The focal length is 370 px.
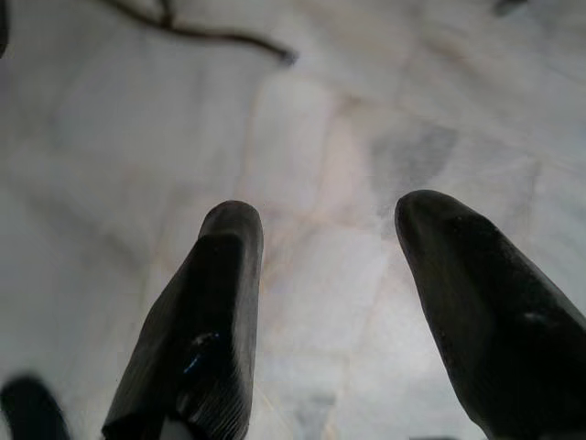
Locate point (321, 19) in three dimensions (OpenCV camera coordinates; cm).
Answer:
(5.9, -41.4, 77.7)

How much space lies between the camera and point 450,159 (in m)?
0.76

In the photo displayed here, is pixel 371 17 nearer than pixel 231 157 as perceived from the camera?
No

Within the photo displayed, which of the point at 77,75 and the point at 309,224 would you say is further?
the point at 77,75

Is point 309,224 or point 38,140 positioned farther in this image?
point 38,140

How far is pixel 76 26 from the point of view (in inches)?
32.22

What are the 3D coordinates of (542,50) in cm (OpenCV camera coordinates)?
(54.5, -36.0, 80.5)

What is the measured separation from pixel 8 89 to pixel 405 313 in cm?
96.0

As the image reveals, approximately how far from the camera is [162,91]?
2.563 feet

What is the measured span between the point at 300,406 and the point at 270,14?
2.541 ft

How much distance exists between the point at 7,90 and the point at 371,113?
0.79 metres

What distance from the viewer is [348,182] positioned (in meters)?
0.71

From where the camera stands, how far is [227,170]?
0.69 m

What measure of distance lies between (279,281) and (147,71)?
539 millimetres

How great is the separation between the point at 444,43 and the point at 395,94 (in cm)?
16.6

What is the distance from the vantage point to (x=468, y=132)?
76.9 centimetres

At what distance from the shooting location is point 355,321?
2.229 feet

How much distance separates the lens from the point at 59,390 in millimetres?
612

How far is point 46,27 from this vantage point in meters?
0.82

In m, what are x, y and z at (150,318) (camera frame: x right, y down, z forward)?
(-0.032, 0.023, 0.082)

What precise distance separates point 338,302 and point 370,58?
0.50m
